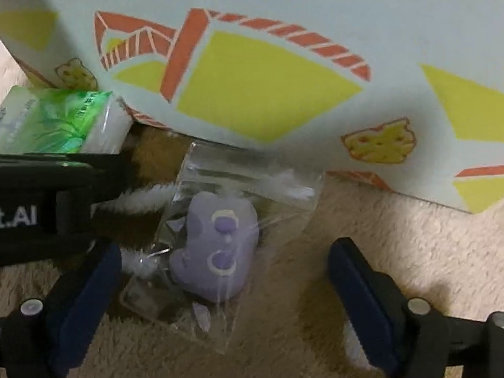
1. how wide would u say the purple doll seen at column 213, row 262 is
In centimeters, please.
2.5
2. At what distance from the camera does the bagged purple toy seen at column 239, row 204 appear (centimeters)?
11.9
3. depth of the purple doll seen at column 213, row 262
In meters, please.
0.106
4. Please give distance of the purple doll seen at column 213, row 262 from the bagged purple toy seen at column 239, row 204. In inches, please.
1.0
